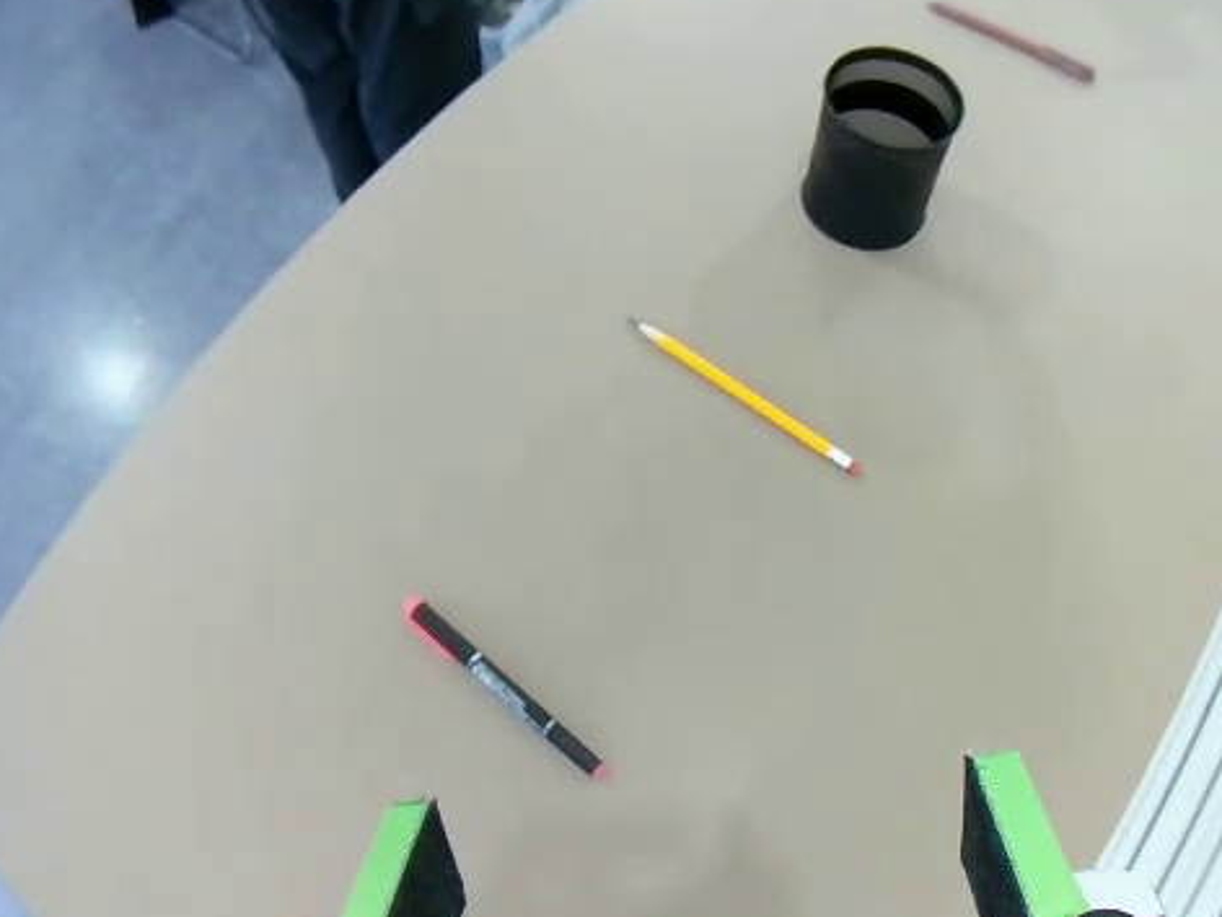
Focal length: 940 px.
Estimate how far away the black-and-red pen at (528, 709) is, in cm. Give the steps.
True span: about 13.5 cm
Endpoints: (407, 605), (601, 773)
Apparent span = sqrt((601 - 407)^2 + (773 - 605)^2) = 257 px
Distance from the camera = focal length * true span / apparent span = 940 * 13.5 / 257 = 49.4 cm
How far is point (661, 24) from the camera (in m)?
0.628
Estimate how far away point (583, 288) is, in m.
0.555
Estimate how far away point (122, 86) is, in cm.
182.9
